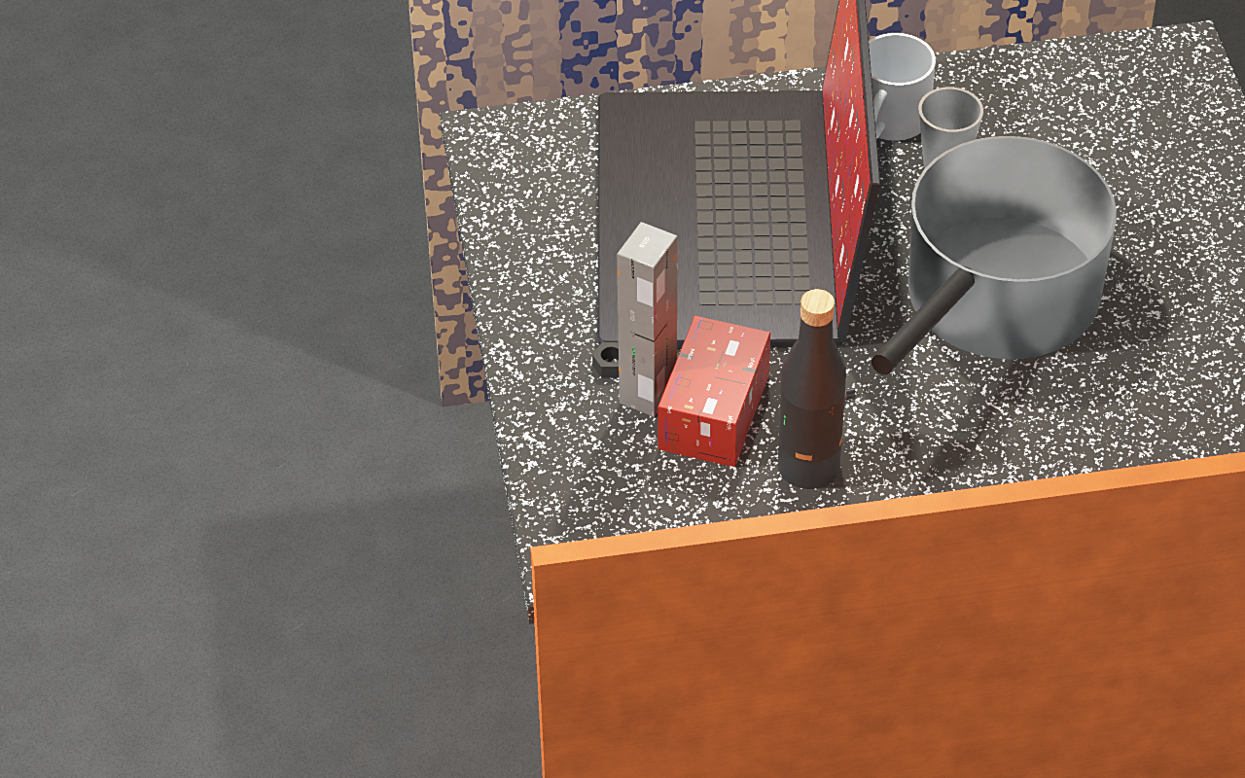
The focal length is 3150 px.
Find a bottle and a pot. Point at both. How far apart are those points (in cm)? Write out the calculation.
Bottle: at (812, 399), depth ≈ 290.7 cm
Pot: at (1010, 236), depth ≈ 321.6 cm
Gap in the image plane ≈ 27.5 cm
Depth gap = 321.6 − 290.7 = 30.9 cm
Distance = √(gap in the image plane² + depth gap²) = √(27.5² + 30.9²) = 41.4 cm
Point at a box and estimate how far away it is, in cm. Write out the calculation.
Location: (647, 316)
Edge pixels: (618, 319), (676, 319)
Size in the image = 676 − 618 = 58 px
Physical size ≈ 5.8 cm
Depth = focal length × physical size / size in the image = 3150 × 5.8 / 58 = 315.0 cm
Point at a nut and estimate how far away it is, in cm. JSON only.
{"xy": [605, 366], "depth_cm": 308.8}
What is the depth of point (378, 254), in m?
4.193
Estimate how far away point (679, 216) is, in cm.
322.9
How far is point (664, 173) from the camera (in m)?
3.270
